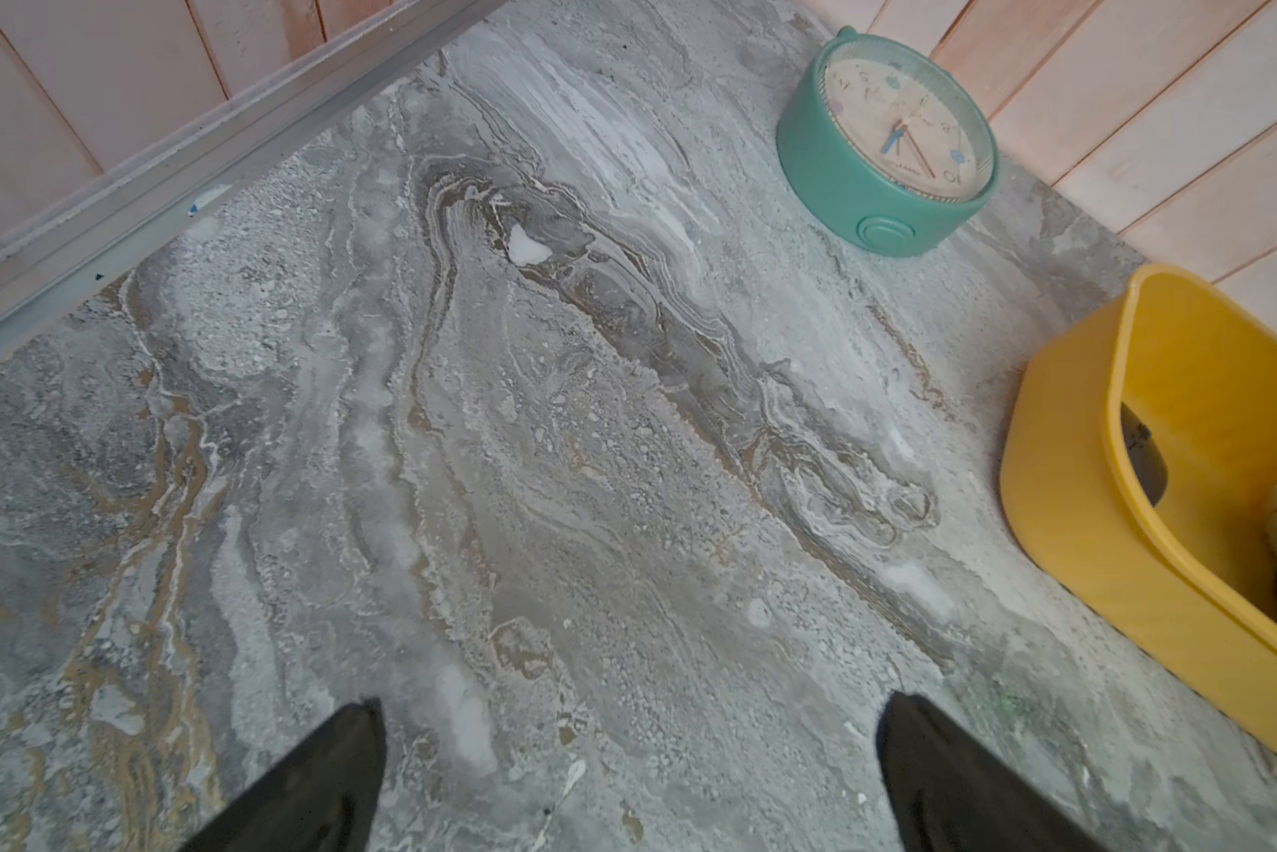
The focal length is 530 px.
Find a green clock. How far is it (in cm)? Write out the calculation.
Pixel: (883, 131)
Edge pixels: (801, 80), (970, 216)
Size in pixels = sqrt((970 - 801)^2 + (216 - 80)^2) = 217 px
Real size: about 11.3 cm
Distance = focal length * real size / size in pixels = 530 * 11.3 / 217 = 27.6 cm
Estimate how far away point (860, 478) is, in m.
0.243
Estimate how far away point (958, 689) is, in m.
0.218
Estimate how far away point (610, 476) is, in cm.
21.1
